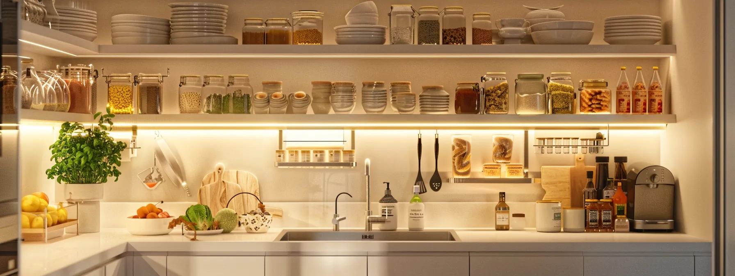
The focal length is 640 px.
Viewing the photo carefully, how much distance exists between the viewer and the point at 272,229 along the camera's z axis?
3375mm

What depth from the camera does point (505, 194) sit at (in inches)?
133

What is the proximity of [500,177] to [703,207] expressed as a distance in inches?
37.7

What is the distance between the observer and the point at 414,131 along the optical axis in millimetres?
3473

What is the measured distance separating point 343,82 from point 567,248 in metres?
1.31

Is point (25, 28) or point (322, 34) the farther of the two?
point (322, 34)

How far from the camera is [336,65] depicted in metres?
3.46

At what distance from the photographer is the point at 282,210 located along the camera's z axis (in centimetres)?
346

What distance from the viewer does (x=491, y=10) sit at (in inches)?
136

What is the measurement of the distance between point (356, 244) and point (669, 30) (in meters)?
1.95

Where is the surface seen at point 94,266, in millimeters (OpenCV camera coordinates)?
(-1101, 518, 2584)

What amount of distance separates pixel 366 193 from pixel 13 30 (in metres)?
1.90

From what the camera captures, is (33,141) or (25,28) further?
(33,141)

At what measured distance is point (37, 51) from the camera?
124 inches

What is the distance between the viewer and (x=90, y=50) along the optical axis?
10.1ft

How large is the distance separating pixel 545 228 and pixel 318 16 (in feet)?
5.08

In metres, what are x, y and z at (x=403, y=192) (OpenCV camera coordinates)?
(0.20, 0.29, 3.47)

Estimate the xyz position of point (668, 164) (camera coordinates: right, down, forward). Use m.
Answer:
(1.56, 0.14, 3.33)

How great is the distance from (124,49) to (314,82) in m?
0.94

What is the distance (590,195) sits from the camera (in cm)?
326

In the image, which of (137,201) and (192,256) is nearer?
(192,256)
